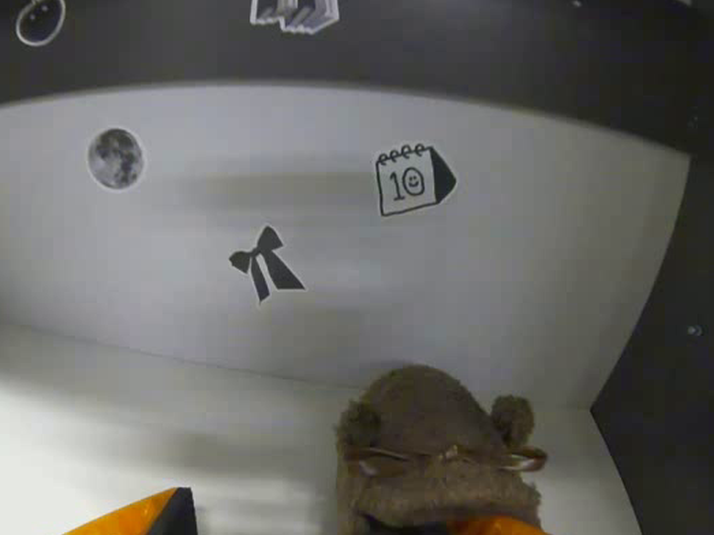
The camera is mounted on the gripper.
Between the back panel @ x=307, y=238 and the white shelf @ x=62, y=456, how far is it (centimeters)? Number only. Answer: 19.9
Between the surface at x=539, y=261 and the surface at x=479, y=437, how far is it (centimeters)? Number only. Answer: 13.6
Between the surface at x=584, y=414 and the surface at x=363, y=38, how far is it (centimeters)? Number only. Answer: 30.6
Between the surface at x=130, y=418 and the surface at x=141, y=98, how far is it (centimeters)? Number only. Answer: 21.5
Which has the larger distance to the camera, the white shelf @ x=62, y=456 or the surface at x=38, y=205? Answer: surface at x=38, y=205
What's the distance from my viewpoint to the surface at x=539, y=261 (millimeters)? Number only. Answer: 236
